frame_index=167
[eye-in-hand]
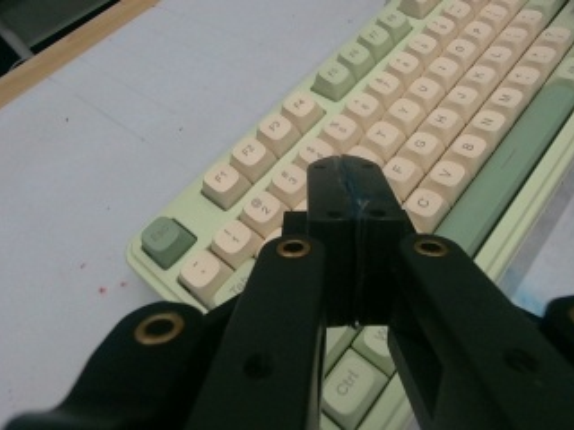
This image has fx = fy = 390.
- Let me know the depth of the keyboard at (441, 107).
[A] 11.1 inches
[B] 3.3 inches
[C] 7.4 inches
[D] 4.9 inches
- [C]
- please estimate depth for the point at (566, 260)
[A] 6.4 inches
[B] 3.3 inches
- [A]
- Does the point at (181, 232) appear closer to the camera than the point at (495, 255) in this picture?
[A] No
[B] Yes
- [A]
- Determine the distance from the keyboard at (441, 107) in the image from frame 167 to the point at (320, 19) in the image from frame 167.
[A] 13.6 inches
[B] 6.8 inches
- [B]
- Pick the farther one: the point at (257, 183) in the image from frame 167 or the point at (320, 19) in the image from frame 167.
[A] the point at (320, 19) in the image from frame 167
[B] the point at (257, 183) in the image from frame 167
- [A]
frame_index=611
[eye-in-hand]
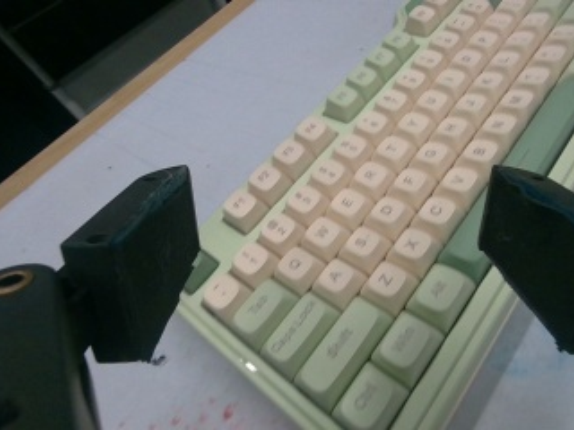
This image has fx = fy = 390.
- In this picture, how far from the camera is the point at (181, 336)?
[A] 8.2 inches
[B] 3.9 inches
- [A]
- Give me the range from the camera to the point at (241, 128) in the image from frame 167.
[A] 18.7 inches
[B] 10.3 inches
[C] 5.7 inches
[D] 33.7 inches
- [B]
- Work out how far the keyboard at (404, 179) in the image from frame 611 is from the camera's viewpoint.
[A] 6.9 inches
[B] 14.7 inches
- [A]
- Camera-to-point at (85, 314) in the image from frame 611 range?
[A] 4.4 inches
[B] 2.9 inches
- [B]
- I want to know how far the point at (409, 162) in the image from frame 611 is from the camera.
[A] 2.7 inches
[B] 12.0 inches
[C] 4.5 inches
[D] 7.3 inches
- [D]
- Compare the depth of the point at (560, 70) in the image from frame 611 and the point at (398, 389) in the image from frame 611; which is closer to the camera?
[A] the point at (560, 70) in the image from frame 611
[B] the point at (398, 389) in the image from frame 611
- [B]
